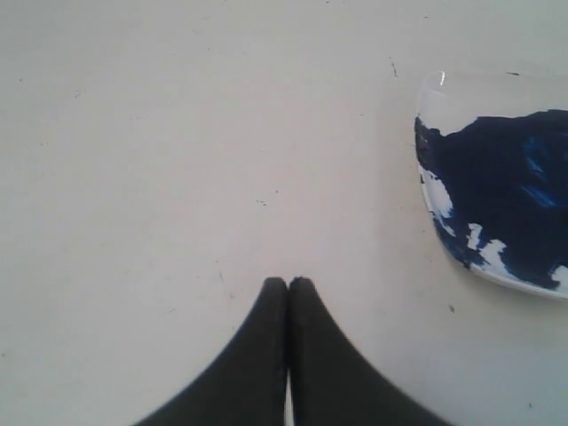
quick q: the point at (302,274) farther from cam than the point at (445,351)?
Answer: Yes.
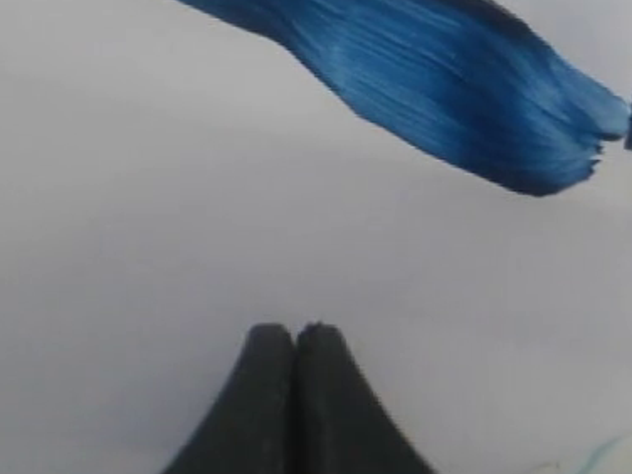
quick q: the point at (71,345) farther from cam than the point at (400,454)?
Answer: Yes.
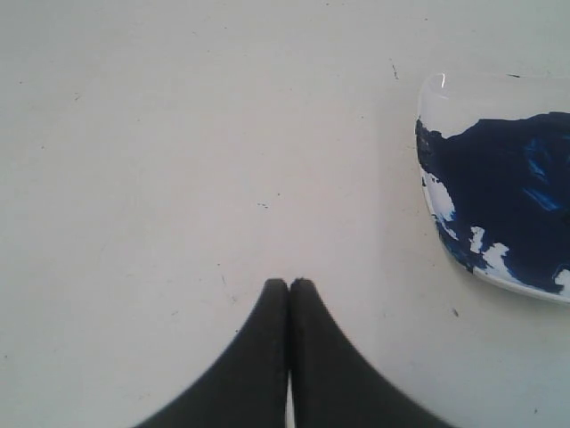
quick q: the point at (290,47) farther from cam than the point at (159,307)?
Answer: Yes.
